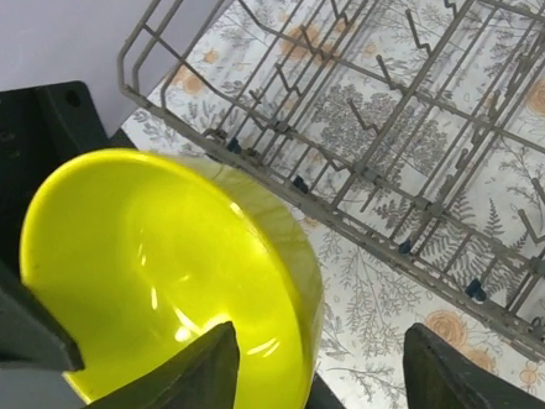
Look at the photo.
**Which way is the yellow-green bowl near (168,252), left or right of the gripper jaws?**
left

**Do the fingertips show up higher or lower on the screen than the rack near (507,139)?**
lower

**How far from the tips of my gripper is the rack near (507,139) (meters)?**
about 0.412 m

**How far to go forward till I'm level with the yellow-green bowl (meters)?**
about 0.056 m

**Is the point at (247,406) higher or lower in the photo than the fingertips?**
lower

